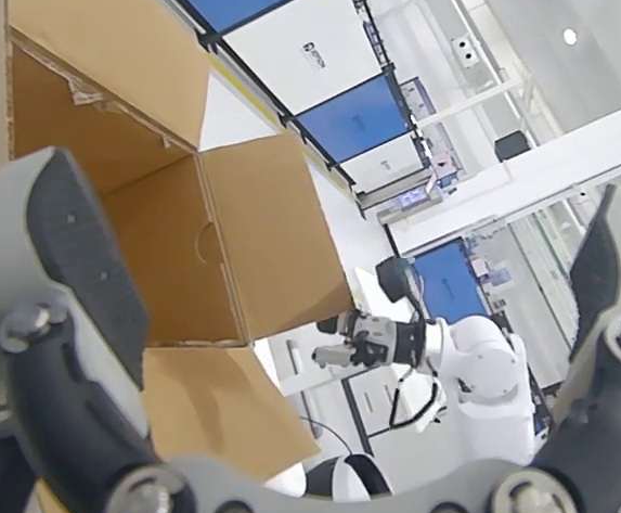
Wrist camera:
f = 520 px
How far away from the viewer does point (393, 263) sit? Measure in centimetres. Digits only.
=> 69.5
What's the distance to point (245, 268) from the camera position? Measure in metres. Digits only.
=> 0.563
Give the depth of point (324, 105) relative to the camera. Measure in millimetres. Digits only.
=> 4508
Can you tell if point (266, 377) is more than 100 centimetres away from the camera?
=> No.
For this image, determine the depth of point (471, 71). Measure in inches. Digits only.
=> 257.4
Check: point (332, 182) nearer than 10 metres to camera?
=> Yes.
